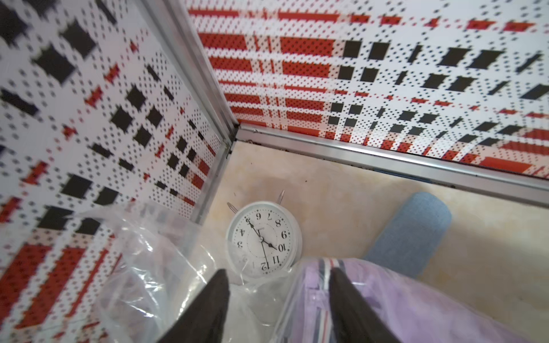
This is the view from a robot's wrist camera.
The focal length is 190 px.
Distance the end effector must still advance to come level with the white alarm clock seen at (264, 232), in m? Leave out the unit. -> 0.147
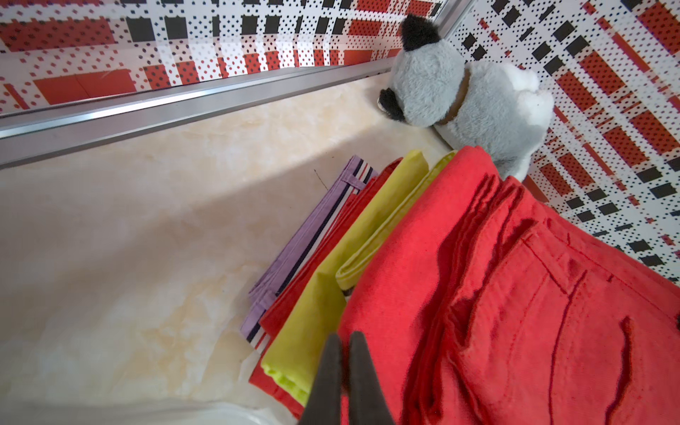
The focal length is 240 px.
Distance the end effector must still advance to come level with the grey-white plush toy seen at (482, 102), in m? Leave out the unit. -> 0.290
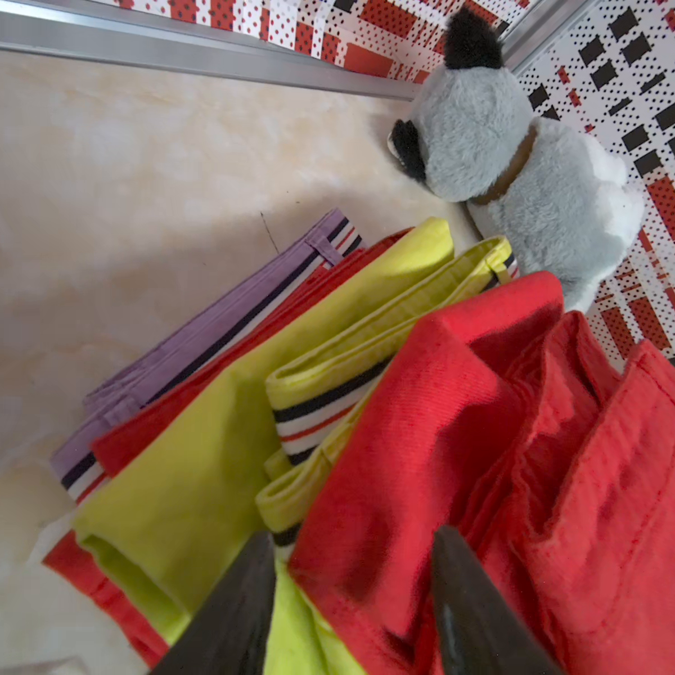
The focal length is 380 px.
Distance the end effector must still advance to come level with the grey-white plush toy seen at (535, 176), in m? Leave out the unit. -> 0.291
